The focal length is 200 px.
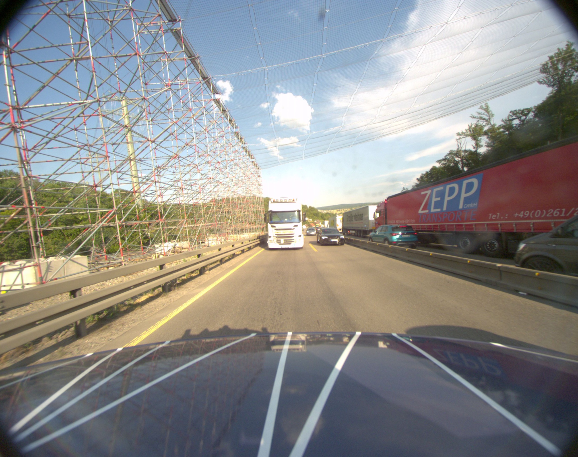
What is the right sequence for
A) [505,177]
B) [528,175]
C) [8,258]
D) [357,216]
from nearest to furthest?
[528,175]
[505,177]
[357,216]
[8,258]

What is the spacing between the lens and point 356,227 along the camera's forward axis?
28.6 metres

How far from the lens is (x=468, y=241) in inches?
391

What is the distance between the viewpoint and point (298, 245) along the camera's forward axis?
47.9ft

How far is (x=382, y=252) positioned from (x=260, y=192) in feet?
133

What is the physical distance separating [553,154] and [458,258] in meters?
4.78

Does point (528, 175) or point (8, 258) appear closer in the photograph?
point (528, 175)

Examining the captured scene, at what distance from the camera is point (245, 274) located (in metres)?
7.41

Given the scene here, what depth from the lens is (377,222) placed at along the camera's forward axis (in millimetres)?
20190

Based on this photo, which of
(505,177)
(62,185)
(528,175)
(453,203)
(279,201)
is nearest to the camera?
(528,175)

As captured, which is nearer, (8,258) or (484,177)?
(484,177)

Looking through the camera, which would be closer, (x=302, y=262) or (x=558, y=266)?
(x=558, y=266)

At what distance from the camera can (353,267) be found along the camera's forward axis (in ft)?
26.2

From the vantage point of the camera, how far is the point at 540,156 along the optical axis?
689 cm

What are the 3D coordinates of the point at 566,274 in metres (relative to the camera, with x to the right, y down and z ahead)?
(5.81, 0.92, 4.27)

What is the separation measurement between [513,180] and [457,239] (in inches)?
144

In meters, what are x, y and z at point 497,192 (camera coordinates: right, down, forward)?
(8.51, -1.55, 8.32)

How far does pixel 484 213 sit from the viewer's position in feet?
29.1

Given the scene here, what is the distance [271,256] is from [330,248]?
5.27 metres

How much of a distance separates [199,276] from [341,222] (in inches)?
1586

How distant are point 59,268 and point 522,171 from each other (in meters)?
16.3

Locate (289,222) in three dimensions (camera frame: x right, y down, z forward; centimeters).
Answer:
(-3, -54, 1374)

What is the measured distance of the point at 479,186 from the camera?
29.8 ft
